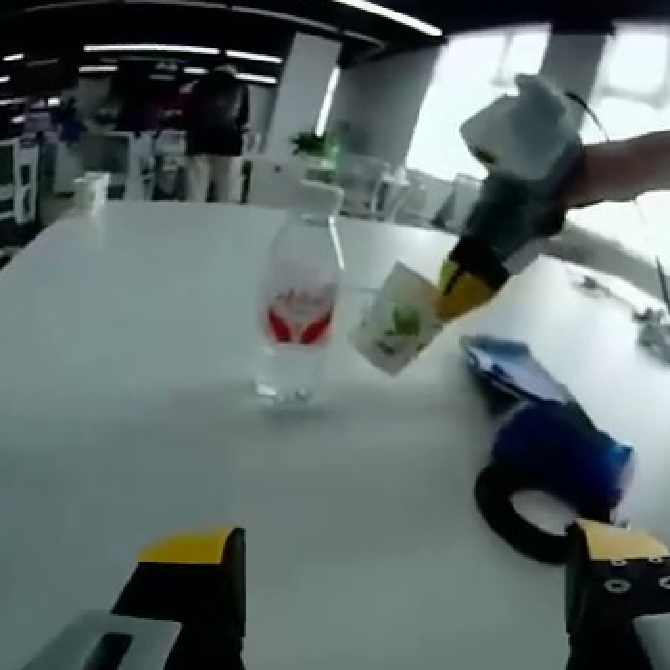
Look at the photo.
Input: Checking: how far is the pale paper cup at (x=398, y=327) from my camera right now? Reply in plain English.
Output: 33.3 cm, roughly.
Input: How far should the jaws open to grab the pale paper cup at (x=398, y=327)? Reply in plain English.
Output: About 6.0 cm, judging by the image.
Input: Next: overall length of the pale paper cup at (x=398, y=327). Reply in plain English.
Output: around 8.4 cm
